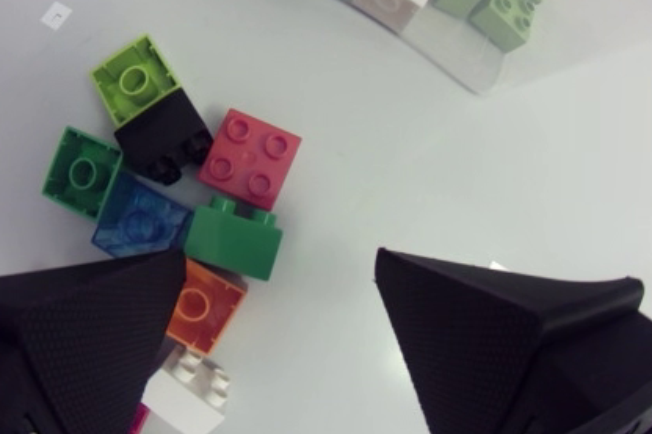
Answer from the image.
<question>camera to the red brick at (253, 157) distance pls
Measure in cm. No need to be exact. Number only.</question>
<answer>14</answer>
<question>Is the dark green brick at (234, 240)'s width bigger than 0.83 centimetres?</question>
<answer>yes</answer>
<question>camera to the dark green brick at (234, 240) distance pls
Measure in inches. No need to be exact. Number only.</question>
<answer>5</answer>
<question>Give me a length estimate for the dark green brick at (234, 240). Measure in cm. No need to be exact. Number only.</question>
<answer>3</answer>
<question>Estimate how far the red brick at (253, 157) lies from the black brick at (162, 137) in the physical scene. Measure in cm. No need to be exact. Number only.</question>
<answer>4</answer>
